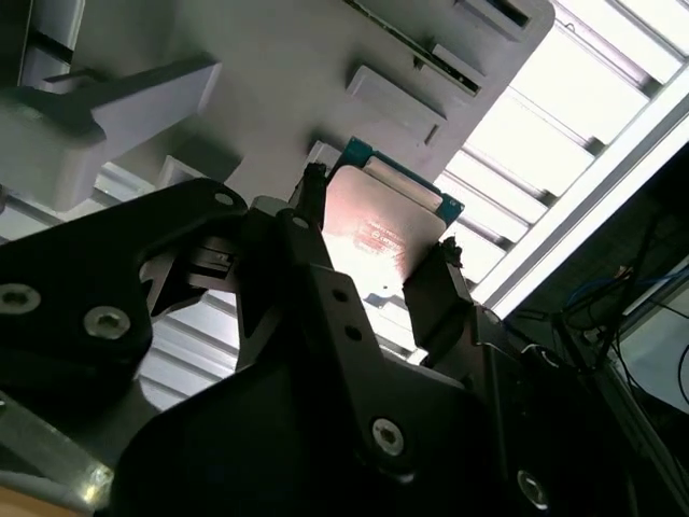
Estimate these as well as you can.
[request] Is the surface at (586, 21) set back farther from the camera than the surface at (53, 245)? (yes/no)
[reply] Yes.
[request] What distance is the surface at (130, 22) from the camera at? In cm, please. Use a full sentence.
[reply] The camera is separated from the surface at (130, 22) by 23.2 centimeters.
[request] distance from camera to the surface at (410, 394)? In cm, please. Use a full sentence.
[reply] The depth of the surface at (410, 394) is 7.9 centimeters.
[request] Give me the direct distance from the surface at (586, 21) to the surface at (53, 245). In cm, please. Reply in plain English.
[reply] Straight-line distance, the surface at (586, 21) to the surface at (53, 245): 26.2 centimeters.
[request] What's the camera depth reading for the surface at (225, 422)? In cm, please. Use a full sentence.
[reply] The range from the camera to the surface at (225, 422) is 6.2 centimeters.
[request] I want to know how far the surface at (587, 357) is from the camera. In cm, please. Use a full sentence.
[reply] By my estimate, the surface at (587, 357) is 110.5 centimeters from the camera.
